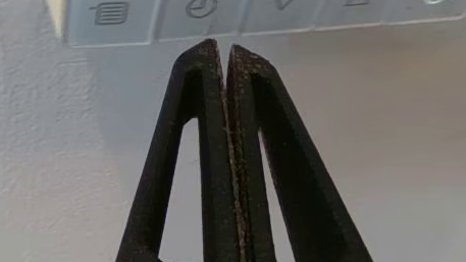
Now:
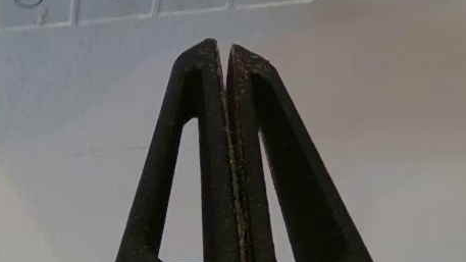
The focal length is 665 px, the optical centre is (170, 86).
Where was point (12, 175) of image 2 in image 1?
[128, 180]
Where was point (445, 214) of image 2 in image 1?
out of view
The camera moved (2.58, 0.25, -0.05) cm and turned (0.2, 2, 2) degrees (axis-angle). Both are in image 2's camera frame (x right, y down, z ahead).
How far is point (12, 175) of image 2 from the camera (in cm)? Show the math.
Match in image 1: (128, 180)
Lens distortion: small
With the camera's turn undone = (128, 180) rotated by (-0.2, -2, -2) degrees = (108, 184)
Parallax in x = 108 - 12 = 96 px
Pixels from centre = 108 - 170 = -62 px
Depth = (focal length * move right - pixels from centre * move ahead) / parallax = (665 * 2.58 - (-62) * (-0.05)) / 96 = (1715.7 - 3.1) / 96 = 1712.6 / 96 = 17.8 cm
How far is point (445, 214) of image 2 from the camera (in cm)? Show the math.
Match in image 1: out of view, so can't triangulate
Depth by eye ≈ 30.8 cm
